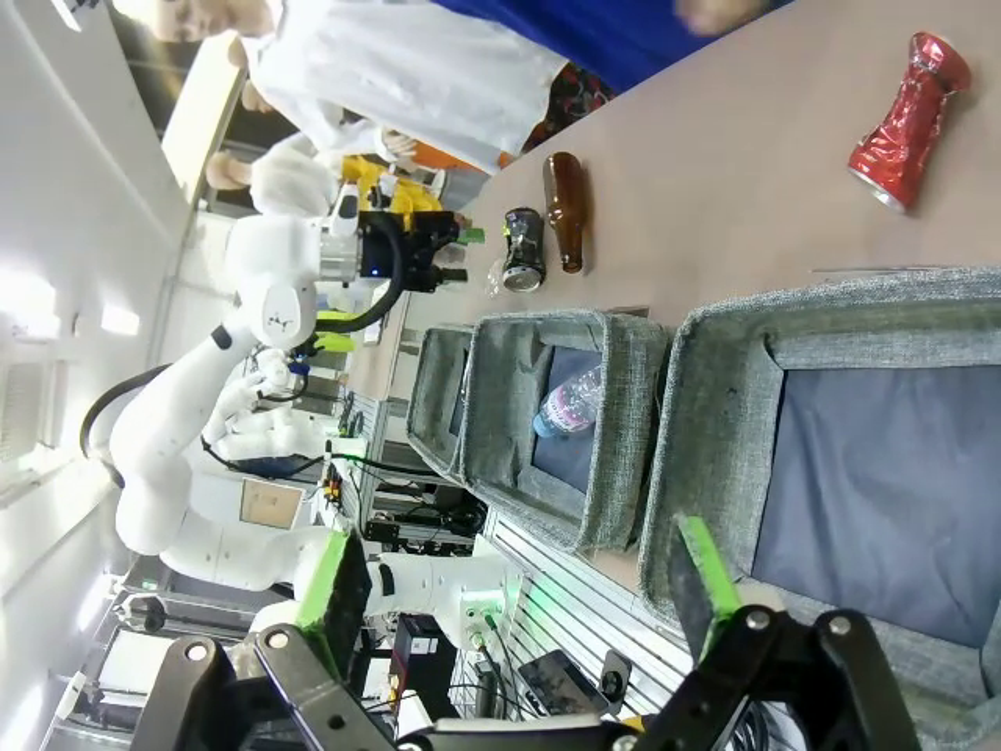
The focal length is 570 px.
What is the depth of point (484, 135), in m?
1.20
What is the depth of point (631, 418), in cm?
48.3
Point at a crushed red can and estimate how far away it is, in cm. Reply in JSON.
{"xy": [887, 160], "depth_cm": 28.4}
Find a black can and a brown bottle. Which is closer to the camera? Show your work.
Black can: at (523, 222), depth ≈ 84.0 cm
Brown bottle: at (560, 172), depth ≈ 74.0 cm
Compare the depths: 74.0 < 84.0
Closer: brown bottle
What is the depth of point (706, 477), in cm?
41.9
